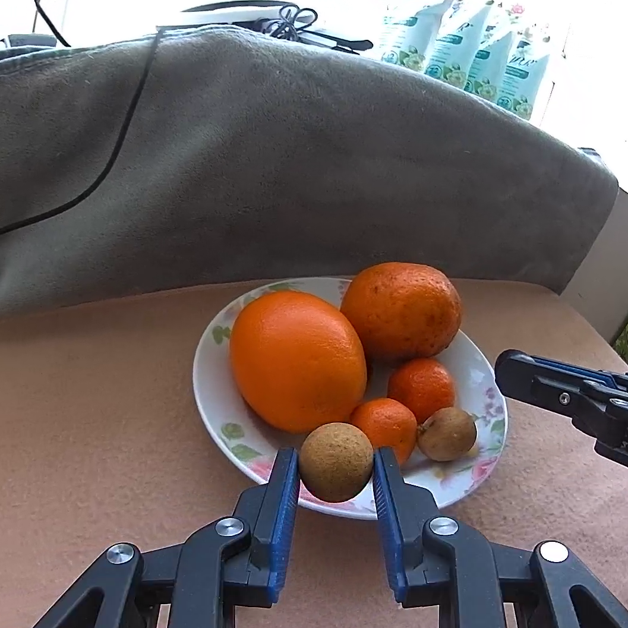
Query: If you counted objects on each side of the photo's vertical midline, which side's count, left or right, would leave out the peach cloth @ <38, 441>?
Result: Right.
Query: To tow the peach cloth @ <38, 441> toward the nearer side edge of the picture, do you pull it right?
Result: No.
